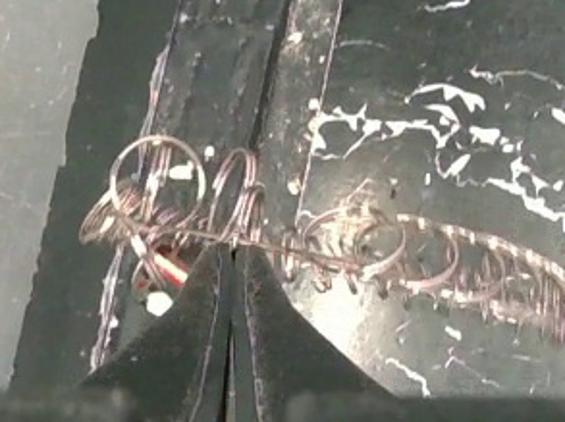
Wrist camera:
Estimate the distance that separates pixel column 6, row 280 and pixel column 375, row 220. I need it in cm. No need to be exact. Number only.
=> 23
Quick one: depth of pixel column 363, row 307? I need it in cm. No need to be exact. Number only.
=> 39
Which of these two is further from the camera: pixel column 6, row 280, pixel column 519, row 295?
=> pixel column 6, row 280
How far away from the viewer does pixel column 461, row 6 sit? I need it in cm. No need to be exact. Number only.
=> 39
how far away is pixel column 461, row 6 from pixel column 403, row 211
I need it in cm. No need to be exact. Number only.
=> 11
